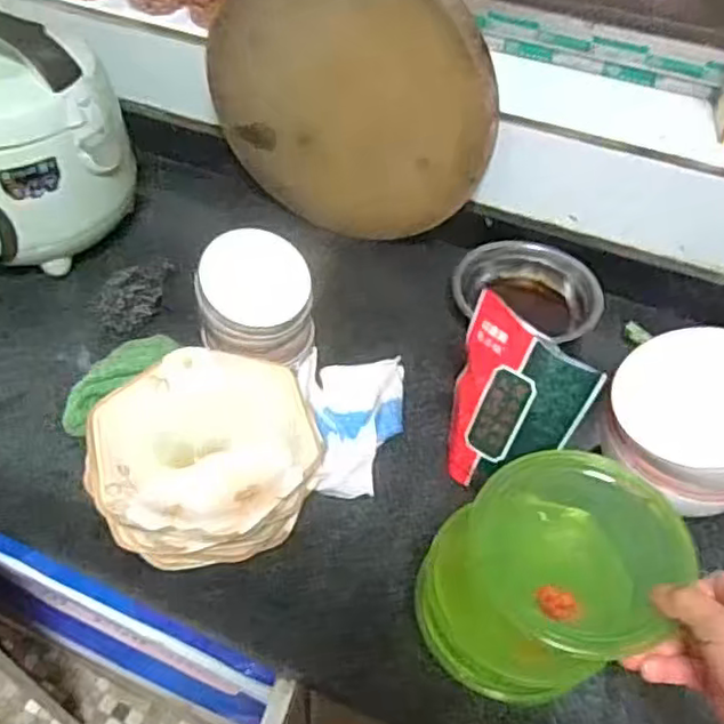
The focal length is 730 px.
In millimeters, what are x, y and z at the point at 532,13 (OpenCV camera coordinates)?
(186, -383, 832)

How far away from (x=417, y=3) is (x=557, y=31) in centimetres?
20.3

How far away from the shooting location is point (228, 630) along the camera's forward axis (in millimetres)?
636

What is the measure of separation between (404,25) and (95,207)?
0.39 metres

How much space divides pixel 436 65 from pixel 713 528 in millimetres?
523

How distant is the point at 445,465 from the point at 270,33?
19.43 inches

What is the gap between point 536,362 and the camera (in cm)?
62.8

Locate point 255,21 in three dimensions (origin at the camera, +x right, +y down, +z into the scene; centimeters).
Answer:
(-11.5, -36.2, 79.1)

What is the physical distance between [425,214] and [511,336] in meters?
0.29

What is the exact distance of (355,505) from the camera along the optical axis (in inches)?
27.40

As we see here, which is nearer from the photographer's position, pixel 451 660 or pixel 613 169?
pixel 451 660

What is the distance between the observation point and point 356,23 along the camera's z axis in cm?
75.7

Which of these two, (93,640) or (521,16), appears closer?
(521,16)

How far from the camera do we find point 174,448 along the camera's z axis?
65.0cm

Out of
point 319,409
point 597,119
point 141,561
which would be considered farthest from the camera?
point 597,119

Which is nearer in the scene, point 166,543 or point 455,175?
point 166,543

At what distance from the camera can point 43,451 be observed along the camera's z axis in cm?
72.0

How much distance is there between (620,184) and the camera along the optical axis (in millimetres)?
843

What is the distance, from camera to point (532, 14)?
833 mm

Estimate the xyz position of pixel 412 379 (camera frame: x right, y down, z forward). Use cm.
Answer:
(5.4, 2.0, 80.5)

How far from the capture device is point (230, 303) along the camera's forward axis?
69.4cm

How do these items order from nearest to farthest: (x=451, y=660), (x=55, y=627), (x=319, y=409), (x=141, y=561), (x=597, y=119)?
(x=451, y=660), (x=141, y=561), (x=319, y=409), (x=597, y=119), (x=55, y=627)

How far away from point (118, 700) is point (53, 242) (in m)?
0.89
